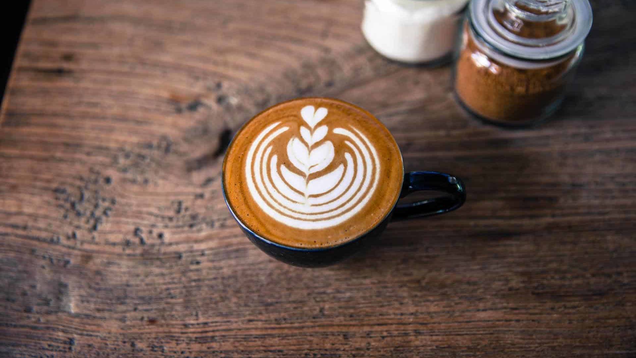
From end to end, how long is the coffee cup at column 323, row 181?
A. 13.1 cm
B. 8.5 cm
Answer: A
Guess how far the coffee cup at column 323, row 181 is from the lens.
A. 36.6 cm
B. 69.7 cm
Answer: A
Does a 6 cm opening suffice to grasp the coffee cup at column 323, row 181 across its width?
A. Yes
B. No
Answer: B
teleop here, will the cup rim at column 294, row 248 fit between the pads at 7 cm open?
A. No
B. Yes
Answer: A
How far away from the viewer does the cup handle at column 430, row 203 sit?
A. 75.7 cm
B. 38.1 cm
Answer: B
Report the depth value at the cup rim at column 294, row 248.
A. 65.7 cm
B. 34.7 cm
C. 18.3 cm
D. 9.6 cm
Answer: B
